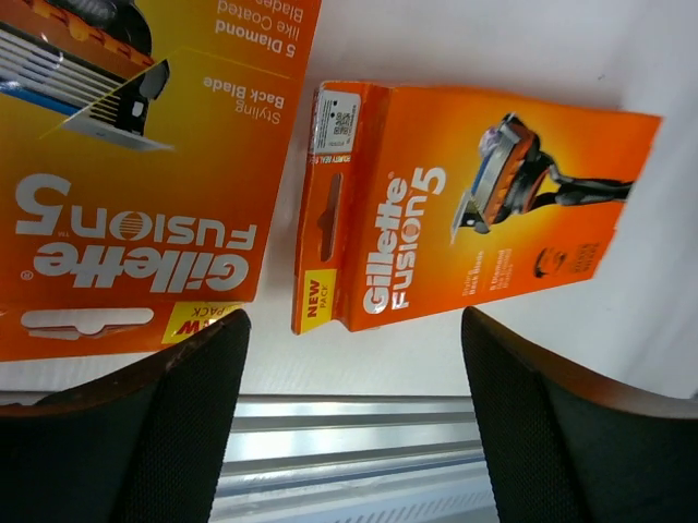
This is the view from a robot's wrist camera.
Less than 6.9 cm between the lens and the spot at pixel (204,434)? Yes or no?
no
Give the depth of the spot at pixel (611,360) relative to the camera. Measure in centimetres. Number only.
40.6
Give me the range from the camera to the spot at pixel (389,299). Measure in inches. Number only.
7.3
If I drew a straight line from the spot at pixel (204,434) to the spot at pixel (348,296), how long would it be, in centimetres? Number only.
8.3
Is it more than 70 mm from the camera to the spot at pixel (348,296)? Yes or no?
yes
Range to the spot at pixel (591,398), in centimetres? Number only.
7.2
